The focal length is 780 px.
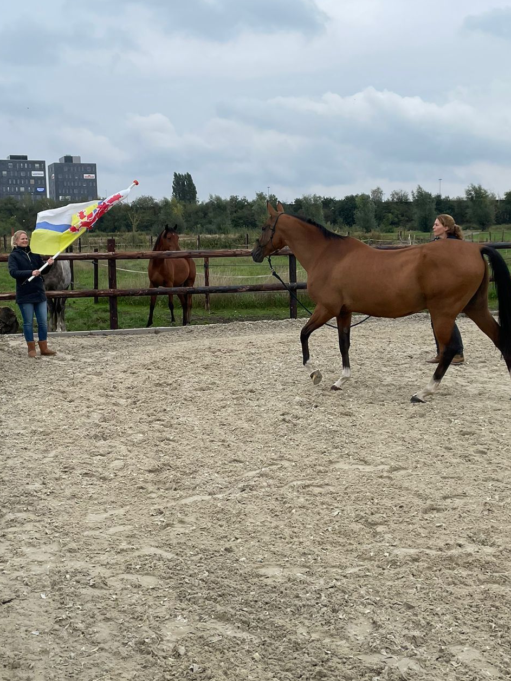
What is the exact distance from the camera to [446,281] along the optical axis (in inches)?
250

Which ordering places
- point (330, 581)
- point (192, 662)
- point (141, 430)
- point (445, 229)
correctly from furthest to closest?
point (445, 229) > point (141, 430) > point (330, 581) > point (192, 662)

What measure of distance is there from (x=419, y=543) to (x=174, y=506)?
1324 millimetres

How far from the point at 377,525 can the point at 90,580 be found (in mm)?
1429

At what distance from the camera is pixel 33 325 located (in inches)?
397

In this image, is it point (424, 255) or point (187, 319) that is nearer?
point (424, 255)

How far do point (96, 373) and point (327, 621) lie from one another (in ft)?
17.0

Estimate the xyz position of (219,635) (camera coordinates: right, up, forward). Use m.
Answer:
(-0.13, -1.09, 2.88)

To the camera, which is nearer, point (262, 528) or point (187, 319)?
point (262, 528)

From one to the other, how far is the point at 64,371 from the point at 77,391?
1142 millimetres

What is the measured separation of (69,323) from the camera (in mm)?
12816

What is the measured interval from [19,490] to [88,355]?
14.8ft

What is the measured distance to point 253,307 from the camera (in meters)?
14.5

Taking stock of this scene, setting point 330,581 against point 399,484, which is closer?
point 330,581

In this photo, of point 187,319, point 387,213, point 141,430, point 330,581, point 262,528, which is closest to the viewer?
point 330,581

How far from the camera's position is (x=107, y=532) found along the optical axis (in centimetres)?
389

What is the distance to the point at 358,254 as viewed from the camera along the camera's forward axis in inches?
270

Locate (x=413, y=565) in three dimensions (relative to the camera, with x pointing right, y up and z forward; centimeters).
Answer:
(69, -99, 344)

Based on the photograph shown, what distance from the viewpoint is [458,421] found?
573cm

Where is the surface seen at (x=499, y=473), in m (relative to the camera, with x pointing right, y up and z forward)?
(1.45, -0.79, 4.65)

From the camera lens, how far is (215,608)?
3.09 meters

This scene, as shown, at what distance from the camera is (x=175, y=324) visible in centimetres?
1221

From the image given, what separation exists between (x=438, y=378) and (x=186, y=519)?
312 centimetres
